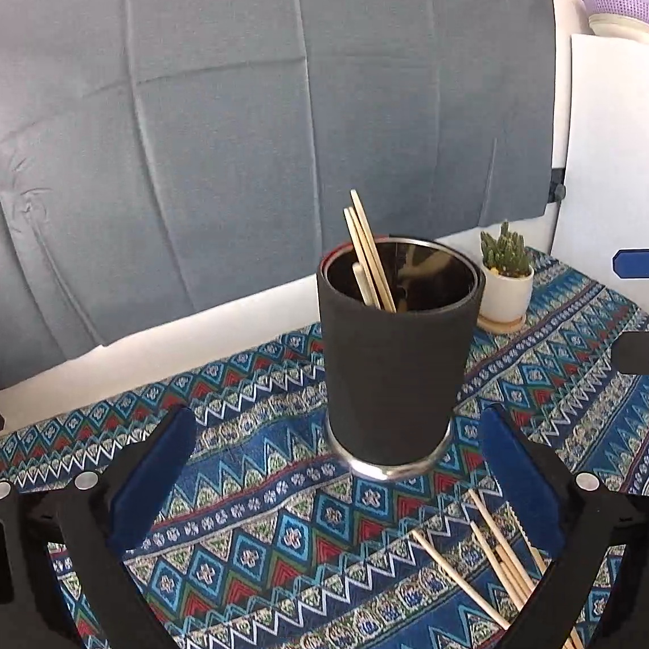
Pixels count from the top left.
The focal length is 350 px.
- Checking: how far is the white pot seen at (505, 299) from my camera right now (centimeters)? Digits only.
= 37.9
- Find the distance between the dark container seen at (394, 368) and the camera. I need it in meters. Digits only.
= 0.195
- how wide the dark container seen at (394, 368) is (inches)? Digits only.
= 3.7
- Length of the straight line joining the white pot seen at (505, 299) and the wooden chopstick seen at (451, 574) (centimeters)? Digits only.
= 30.3
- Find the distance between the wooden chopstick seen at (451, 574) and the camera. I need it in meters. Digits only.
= 0.183
